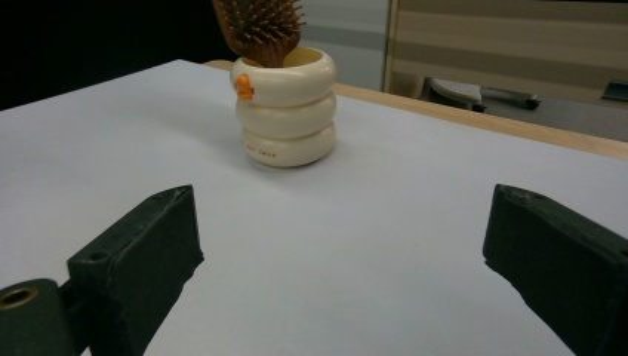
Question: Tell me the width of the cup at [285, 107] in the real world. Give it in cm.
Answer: 9.4 centimeters

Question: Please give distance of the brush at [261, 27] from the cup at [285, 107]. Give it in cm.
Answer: 7.9 centimeters

